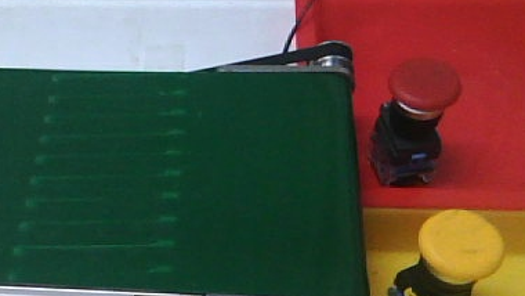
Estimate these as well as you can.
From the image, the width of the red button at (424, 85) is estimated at 0.037 metres.
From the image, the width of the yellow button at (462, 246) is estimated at 0.036 metres.
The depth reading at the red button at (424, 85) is 0.374 metres.
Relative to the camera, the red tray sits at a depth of 0.517 metres.
